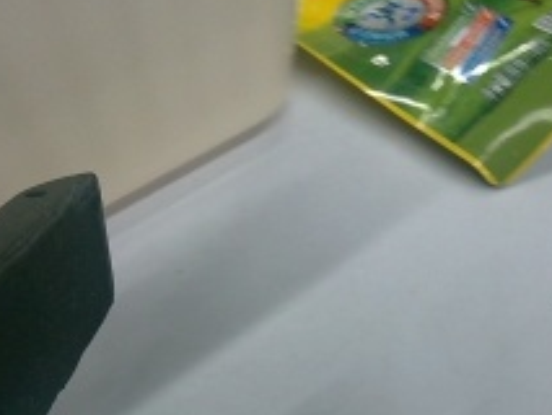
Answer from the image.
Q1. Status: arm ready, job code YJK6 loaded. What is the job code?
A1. YJK6

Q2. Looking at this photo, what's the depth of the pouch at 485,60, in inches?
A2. 7.4 inches.

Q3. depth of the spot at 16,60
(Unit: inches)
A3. 4.6 inches.

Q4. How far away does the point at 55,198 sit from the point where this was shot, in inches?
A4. 3.5 inches.

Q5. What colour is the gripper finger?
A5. The gripper finger is very dark, close to black.

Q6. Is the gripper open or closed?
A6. Can't tell, only one finger shows

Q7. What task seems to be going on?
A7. The gripper may be reaching for the shiny packet, but the task isn't clear from this view.

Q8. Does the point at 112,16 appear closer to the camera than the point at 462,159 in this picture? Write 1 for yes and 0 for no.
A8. 1

